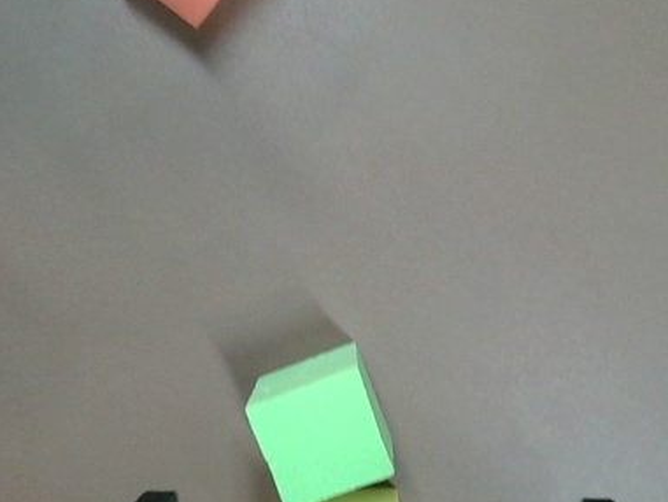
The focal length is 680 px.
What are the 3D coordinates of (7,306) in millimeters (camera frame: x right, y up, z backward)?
(-183, -32, -409)

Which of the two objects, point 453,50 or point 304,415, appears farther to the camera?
point 453,50

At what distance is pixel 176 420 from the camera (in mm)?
406

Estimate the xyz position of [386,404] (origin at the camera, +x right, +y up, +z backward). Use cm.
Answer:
(3.2, -9.1, -40.0)

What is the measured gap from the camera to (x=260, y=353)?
15.85 inches

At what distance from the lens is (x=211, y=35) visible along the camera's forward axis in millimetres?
397

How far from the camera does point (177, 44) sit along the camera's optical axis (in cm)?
39.9

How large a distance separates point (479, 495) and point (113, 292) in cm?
24.6

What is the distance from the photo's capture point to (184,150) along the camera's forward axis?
40.1 cm

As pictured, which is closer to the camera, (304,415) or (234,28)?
(304,415)

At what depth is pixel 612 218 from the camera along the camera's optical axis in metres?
0.389

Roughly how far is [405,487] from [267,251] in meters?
0.162

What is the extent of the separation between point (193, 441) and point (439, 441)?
144mm

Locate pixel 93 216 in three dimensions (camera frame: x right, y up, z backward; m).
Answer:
(-0.134, 0.019, -0.404)

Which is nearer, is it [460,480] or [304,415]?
[304,415]

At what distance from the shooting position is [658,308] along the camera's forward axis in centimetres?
39.0

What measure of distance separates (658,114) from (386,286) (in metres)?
0.192

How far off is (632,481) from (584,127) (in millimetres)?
219

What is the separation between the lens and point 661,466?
0.393 metres

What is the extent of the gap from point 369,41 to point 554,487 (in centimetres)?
28.7

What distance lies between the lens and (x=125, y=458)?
40.9 centimetres
